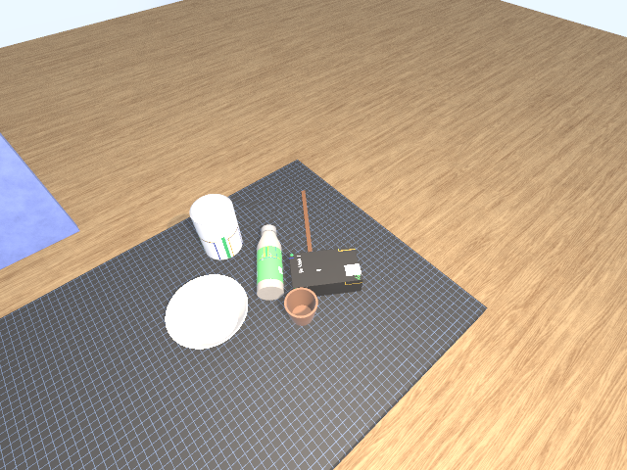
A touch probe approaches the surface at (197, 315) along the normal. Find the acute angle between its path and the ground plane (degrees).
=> around 90 degrees
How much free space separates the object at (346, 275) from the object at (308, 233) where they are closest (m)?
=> around 0.018 m
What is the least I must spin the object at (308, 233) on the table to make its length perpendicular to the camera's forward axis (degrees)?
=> around 84 degrees
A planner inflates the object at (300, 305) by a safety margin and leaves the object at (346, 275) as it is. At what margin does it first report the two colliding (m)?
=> around 0.005 m
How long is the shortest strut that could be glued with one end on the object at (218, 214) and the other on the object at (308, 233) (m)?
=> around 0.126 m
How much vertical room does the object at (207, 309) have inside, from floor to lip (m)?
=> around 0.034 m
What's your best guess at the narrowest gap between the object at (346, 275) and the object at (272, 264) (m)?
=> around 0.013 m
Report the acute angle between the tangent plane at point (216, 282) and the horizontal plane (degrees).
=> around 62 degrees
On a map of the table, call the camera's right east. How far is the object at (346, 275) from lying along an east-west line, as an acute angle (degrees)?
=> around 8 degrees
